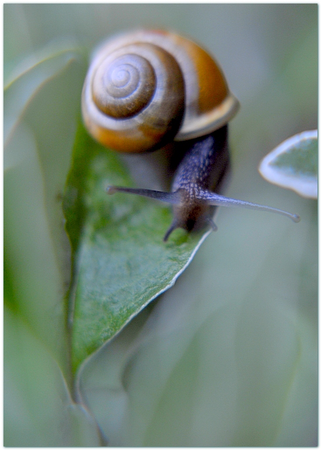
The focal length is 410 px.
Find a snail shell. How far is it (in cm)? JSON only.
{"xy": [154, 92], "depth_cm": 5.6}
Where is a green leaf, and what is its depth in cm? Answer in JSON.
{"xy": [115, 247], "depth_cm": 5.7}
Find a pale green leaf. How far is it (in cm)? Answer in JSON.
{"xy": [294, 164], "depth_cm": 5.8}
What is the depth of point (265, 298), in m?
0.058
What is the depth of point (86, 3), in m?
0.061
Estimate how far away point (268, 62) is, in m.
0.064
